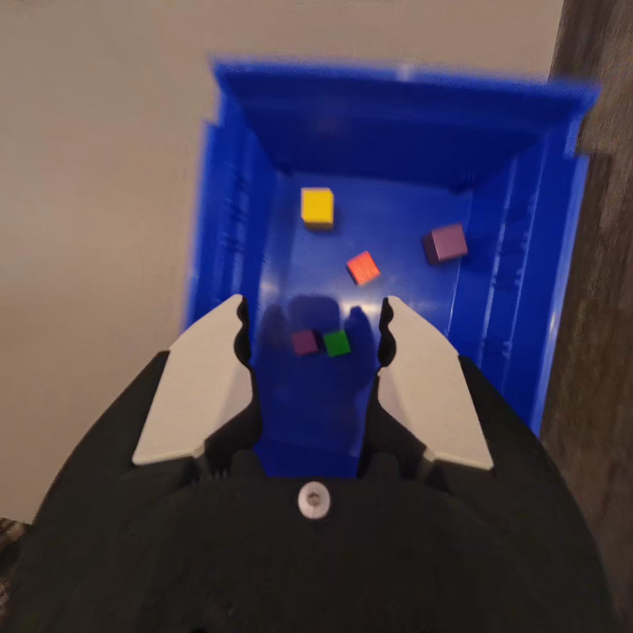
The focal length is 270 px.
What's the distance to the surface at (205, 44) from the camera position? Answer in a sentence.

From the lens, the surface at (205, 44) is about 256 mm away.

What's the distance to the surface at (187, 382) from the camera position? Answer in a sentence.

From the lens, the surface at (187, 382) is about 77 mm away.

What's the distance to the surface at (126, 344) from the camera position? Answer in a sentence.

From the lens, the surface at (126, 344) is about 279 mm away.

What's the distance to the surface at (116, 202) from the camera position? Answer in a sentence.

From the lens, the surface at (116, 202) is about 273 mm away.

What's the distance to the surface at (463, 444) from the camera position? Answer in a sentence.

From the lens, the surface at (463, 444) is about 63 mm away.

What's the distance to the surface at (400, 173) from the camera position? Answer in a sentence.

From the lens, the surface at (400, 173) is about 230 mm away.

